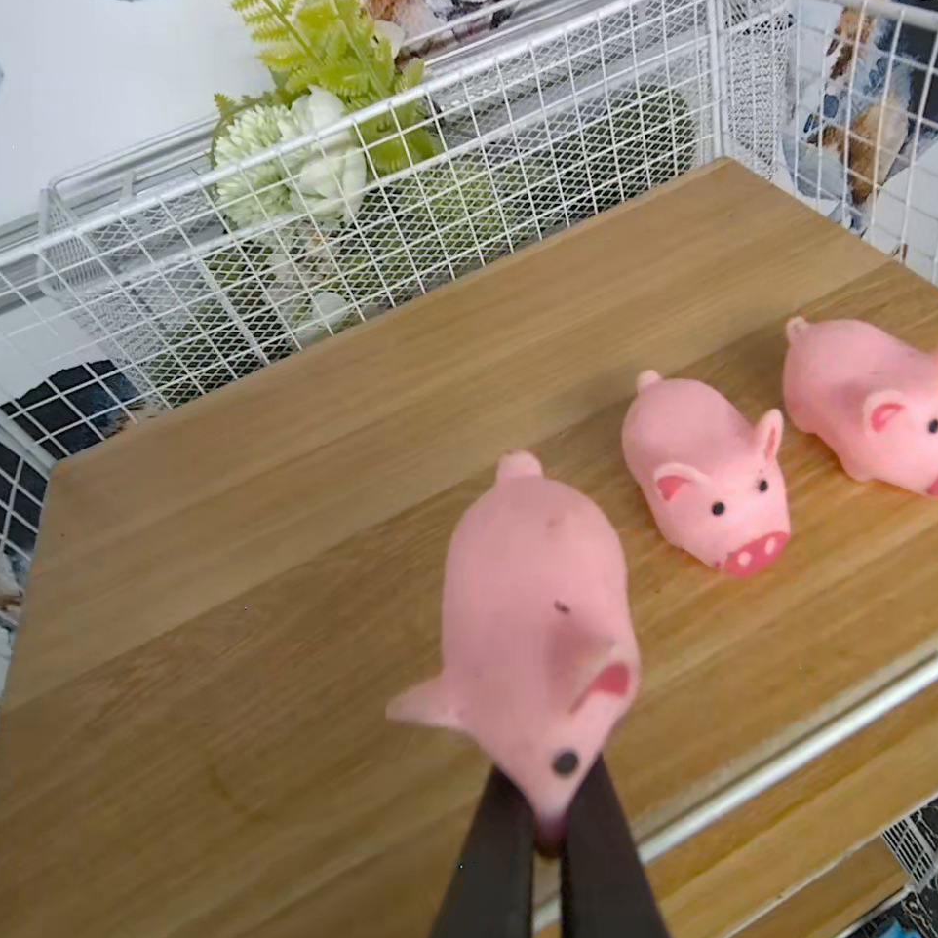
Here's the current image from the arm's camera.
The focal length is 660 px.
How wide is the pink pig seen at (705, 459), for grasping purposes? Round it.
About 4cm across.

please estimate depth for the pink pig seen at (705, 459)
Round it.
The camera is 14cm from the pink pig seen at (705, 459).

